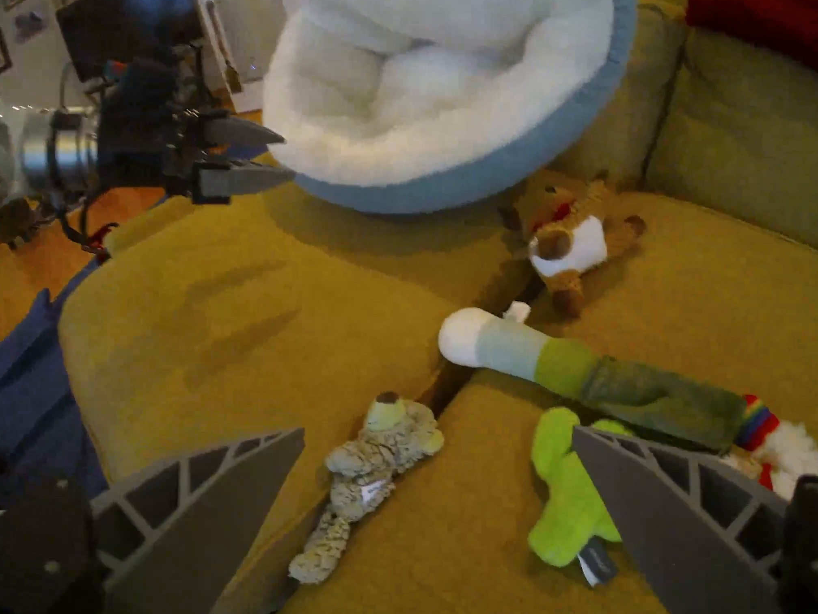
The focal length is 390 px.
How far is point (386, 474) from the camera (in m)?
0.295
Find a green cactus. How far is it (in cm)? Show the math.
Location: (562, 495)
Endpoints: (535, 429), (578, 553)
Size in the image = sqrt((578 - 535)^2 + (553 - 429)^2) = 131 px
Physical size ≈ 8.7 cm
Depth = focal length * physical size / size in the image = 390 * 8.7 / 131 = 25.9 cm
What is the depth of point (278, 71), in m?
0.558
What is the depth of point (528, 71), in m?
0.350
